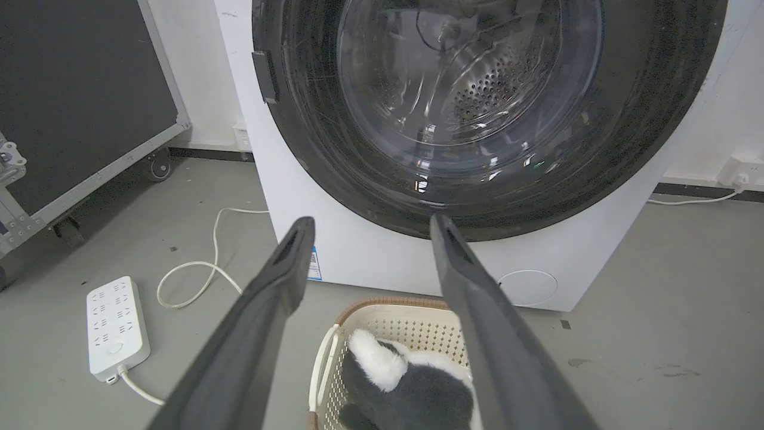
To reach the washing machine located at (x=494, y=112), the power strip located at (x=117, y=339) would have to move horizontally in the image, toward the right.
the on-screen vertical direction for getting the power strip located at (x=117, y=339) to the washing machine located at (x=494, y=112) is up
